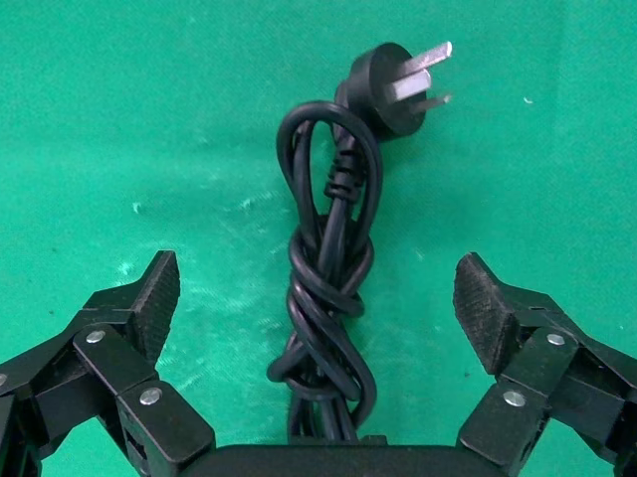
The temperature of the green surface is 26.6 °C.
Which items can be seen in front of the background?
A power cord and a two-jawed gripper
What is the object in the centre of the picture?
It is a black power cord that has been wound into a bundle, with its plug at the top.
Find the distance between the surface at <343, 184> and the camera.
14.9 cm
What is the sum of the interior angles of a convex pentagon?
The interior angles of a convex pentagon sum to 540 degrees.
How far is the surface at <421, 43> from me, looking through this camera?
16.6 cm
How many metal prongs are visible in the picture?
Three prongs
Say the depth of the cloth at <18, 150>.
17.3 cm
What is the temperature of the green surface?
26.6 °C
